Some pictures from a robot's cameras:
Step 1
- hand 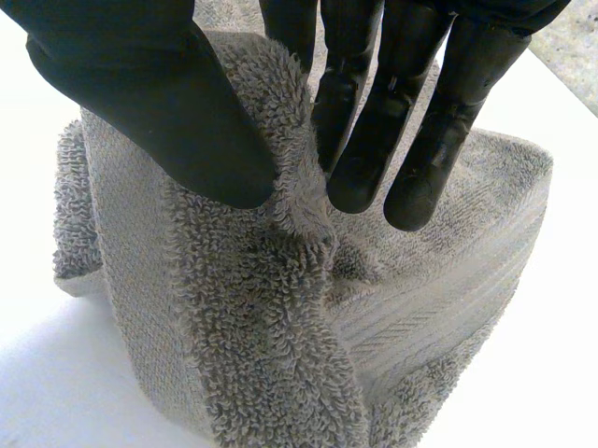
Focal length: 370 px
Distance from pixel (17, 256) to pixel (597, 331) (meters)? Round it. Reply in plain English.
roughly 0.51 m

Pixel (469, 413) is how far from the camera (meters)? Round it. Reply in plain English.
The camera is 0.30 m from pixel (469, 413).

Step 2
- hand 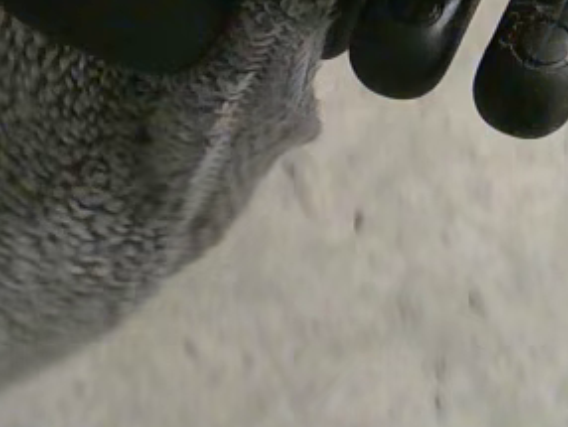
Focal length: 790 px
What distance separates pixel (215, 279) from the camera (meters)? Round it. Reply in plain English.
0.57 m.

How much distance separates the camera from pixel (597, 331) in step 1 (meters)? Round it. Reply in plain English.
0.37 m.

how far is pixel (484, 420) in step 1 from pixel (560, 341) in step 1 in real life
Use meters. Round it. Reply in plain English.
Estimated: 0.12 m.

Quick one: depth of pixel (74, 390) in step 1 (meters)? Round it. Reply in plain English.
It's 0.22 m away.

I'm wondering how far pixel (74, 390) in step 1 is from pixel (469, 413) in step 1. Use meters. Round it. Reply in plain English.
Estimated: 0.29 m.

